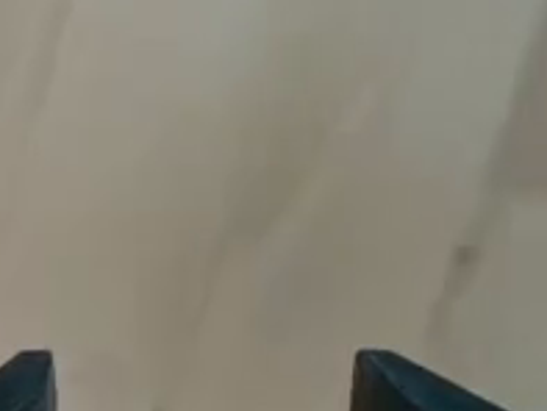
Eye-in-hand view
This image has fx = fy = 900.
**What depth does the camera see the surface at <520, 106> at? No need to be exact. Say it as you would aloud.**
Twenty centimetres.

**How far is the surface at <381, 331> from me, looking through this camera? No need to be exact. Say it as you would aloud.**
Twenty centimetres.

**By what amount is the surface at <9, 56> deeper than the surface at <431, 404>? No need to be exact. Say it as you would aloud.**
Ten centimetres.

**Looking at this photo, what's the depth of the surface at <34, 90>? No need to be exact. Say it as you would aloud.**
Nineteen centimetres.

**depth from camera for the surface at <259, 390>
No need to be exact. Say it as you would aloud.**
Twenty centimetres.

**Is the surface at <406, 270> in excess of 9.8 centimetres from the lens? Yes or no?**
Yes.

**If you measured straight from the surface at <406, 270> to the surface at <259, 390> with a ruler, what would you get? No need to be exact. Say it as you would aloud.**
Four centimetres.

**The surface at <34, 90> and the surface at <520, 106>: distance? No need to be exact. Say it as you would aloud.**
Ten centimetres.

